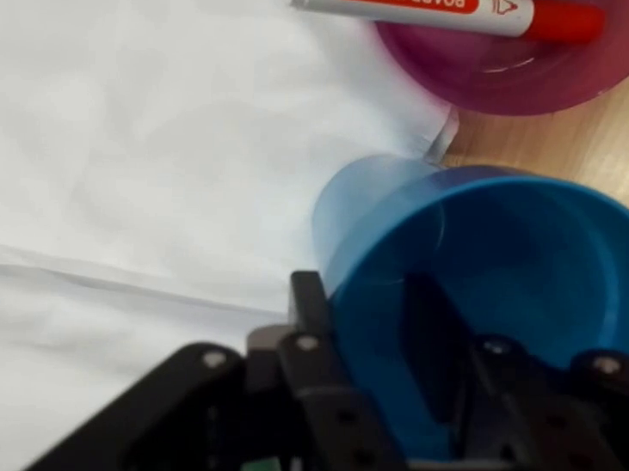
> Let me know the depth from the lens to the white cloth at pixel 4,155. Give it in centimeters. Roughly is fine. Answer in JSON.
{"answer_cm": 29}
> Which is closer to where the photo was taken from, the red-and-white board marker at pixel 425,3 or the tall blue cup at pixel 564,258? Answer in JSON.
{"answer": "tall blue cup"}
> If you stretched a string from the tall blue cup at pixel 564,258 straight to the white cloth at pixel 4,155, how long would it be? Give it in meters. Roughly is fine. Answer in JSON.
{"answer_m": 0.25}
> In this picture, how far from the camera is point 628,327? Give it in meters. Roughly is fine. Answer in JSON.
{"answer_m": 0.17}
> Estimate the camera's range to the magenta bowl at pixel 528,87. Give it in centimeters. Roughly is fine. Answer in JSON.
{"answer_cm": 26}
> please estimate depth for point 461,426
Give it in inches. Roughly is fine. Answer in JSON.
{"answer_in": 5}
